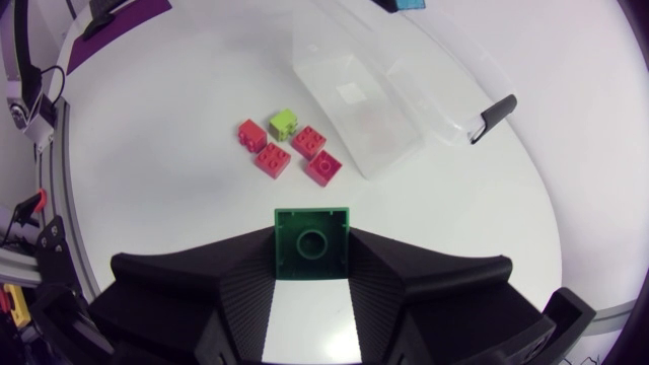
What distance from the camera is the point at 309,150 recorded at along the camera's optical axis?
284mm

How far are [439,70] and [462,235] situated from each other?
0.850 feet

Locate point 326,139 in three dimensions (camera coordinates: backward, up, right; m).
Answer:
(-0.295, 0.040, 0.014)

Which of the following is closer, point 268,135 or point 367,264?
point 367,264

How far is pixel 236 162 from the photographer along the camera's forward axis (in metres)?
0.281

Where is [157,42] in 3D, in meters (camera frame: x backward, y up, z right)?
(-0.349, 0.275, -0.336)

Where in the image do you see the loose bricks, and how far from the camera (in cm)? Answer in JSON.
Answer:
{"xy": [275, 159], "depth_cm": 27.1}

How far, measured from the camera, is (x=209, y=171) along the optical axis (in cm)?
27.0

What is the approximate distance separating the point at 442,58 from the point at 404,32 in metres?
0.072

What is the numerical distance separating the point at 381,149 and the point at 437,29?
206mm

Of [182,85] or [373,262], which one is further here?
[182,85]

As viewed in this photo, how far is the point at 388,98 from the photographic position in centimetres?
37.0

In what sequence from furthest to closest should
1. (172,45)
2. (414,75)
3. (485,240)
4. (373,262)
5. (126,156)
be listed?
1. (172,45)
2. (485,240)
3. (126,156)
4. (414,75)
5. (373,262)

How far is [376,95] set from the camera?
14.45 inches

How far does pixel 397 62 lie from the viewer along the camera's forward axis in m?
0.144

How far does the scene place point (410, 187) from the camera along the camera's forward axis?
31.1cm

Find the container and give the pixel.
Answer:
(406, 96)

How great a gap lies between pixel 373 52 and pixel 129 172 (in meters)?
0.332

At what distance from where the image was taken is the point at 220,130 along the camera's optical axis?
11.61 inches
